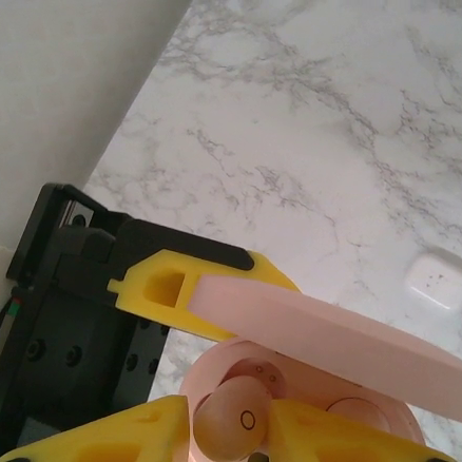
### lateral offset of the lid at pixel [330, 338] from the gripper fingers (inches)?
Right by 0.6 inches.

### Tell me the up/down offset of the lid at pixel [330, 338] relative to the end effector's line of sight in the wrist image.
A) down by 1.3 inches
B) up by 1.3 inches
B

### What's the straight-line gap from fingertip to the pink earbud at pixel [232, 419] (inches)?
0.2 inches.

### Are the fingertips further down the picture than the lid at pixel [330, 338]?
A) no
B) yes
B

